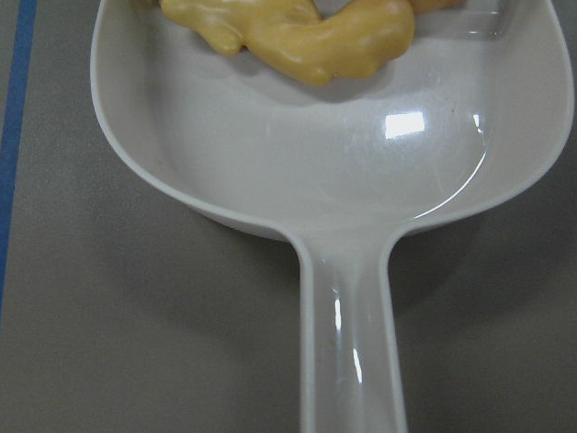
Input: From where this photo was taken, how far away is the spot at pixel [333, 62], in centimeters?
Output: It's roughly 22 centimeters from the lens.
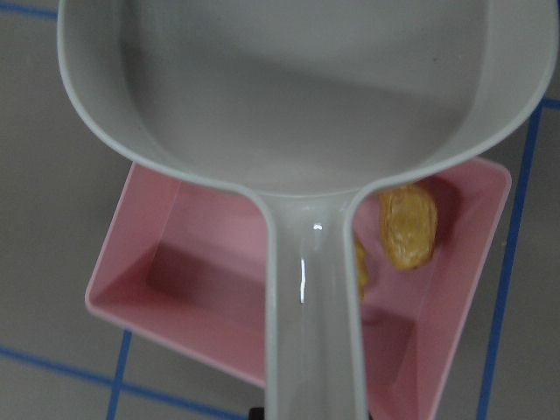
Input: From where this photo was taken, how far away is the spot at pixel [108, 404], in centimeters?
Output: It's roughly 49 centimeters from the lens.
